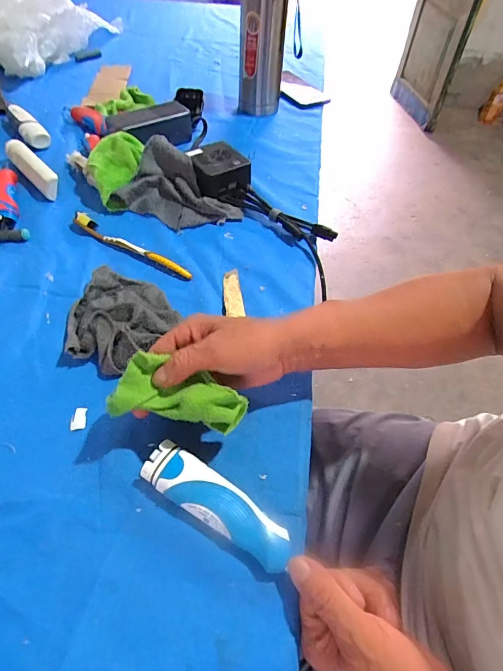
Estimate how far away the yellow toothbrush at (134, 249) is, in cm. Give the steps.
Edge pixels: (74, 217), (190, 280)
Physical span parallel to the image plane ≈ 16.4 cm
Apparent span = √((190 − 74)² + (280 − 217)²) = 132 px
Focal length ≈ 390 px
Distance from the camera = focal length × physical span / apparent span = 390 × 16.4 / 132 = 48.5 cm
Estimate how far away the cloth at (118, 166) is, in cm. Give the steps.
Edge pixels: (133, 135), (104, 206)
Physical span parallel to the image plane ≈ 10.7 cm
Apparent span = √((133 − 104)² + (206 − 135)²) = 77 px
Distance from the camera = focal length × physical span / apparent span = 390 × 10.7 / 77 = 54.2 cm
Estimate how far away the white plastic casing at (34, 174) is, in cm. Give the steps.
Edge pixels: (6, 141), (57, 194)
Physical span parallel to the image plane ≈ 10.6 cm
Apparent span = √((57 − 6)² + (194 − 141)²) = 74 px
Distance from the camera = focal length × physical span / apparent span = 390 × 10.6 / 74 = 55.9 cm
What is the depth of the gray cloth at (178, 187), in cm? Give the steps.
Edge pixels: (144, 147), (240, 221)
Physical span parallel to the image plane ≈ 16.6 cm
Apparent span = √((240 − 144)² + (221 − 147)²) = 121 px
Distance from the camera = focal length × physical span / apparent span = 390 × 16.6 / 121 = 53.5 cm
